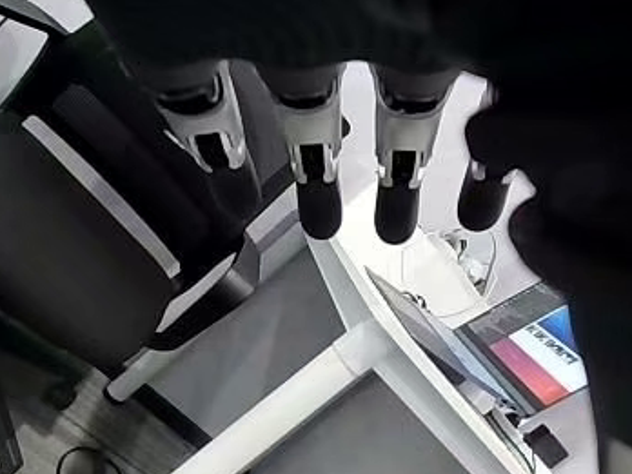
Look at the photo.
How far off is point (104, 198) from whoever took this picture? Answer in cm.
It's roughly 113.7 centimeters from the lens.
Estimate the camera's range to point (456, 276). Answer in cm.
Around 125.6 centimeters.
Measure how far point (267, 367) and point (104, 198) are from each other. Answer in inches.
The distance is about 21.8 inches.
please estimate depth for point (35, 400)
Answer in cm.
Depth: 110.1 centimeters.
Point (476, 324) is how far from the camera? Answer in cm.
It's roughly 113.4 centimeters from the lens.
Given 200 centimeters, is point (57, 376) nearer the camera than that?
yes
